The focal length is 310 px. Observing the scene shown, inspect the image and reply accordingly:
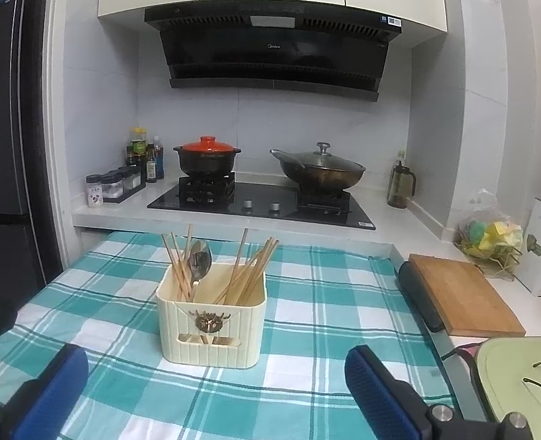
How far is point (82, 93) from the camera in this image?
858 millimetres

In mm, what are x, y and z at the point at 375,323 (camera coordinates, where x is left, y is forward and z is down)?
(-221, 589, 203)

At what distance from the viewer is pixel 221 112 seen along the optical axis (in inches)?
51.93

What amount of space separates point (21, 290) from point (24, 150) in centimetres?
59.0

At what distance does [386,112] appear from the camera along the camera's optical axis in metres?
1.28

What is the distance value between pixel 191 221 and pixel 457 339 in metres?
0.75

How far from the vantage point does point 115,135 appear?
1.13 meters

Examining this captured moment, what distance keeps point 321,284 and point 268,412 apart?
1.256 ft

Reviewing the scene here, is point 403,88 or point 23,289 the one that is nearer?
point 23,289

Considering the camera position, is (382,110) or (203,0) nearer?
(203,0)

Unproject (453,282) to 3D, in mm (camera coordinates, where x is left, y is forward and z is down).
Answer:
(-430, 621, 127)

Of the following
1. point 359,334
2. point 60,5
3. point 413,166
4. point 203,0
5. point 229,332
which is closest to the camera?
point 229,332

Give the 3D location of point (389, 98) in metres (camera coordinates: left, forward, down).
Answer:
(-0.548, 1.255, -0.543)

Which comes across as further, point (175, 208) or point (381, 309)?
point (175, 208)

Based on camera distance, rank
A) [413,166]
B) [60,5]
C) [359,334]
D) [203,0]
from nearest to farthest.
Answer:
[359,334] → [60,5] → [203,0] → [413,166]

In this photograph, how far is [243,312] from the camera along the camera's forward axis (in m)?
0.41

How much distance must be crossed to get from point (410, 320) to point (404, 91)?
3.469ft

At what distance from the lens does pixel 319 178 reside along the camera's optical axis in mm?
1007

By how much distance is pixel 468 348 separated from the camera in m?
0.42

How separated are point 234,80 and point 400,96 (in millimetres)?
728

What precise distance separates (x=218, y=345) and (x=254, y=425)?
13.1cm

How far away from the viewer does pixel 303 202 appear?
1089mm

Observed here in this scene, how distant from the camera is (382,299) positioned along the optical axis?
68.0 centimetres
